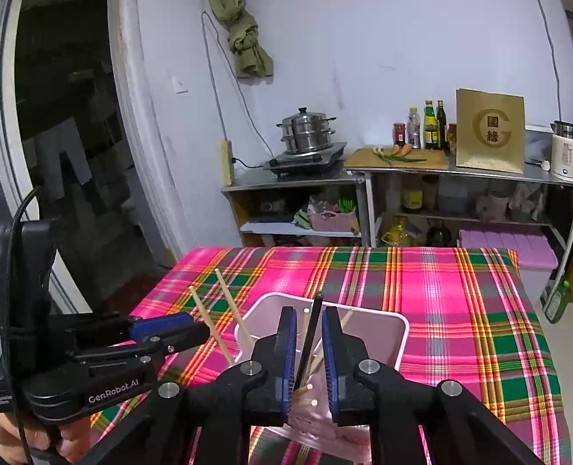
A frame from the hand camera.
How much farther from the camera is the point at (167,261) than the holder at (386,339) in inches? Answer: The point at (167,261) is more remote from the camera than the holder at (386,339) by 66.0 in.
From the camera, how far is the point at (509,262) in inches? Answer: The point at (509,262) has a depth from the camera of 15.3 in.
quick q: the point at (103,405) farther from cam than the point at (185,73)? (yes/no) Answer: No.
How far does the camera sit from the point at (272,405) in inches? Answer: The point at (272,405) is at a depth of 2.4 in.
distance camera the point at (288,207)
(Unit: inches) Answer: The estimated depth of the point at (288,207) from the camera is 55.5 in.
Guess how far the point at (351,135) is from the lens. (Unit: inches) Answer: The camera sees the point at (351,135) at a depth of 54.9 in.
